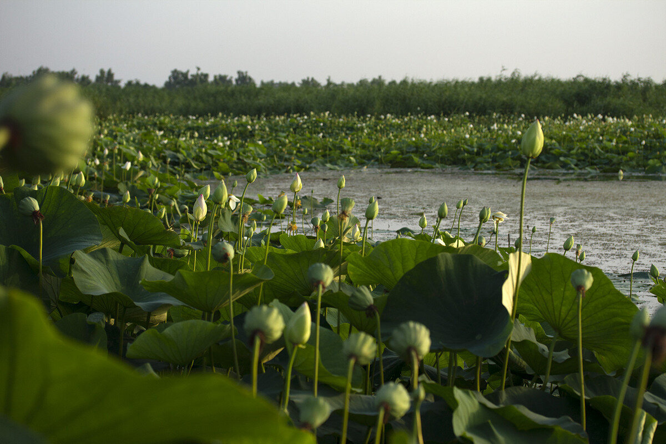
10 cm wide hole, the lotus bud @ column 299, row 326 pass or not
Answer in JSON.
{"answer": true}
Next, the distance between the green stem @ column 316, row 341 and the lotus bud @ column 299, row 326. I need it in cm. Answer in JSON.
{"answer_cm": 9}
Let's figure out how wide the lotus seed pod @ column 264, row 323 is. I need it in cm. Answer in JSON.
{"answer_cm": 9}
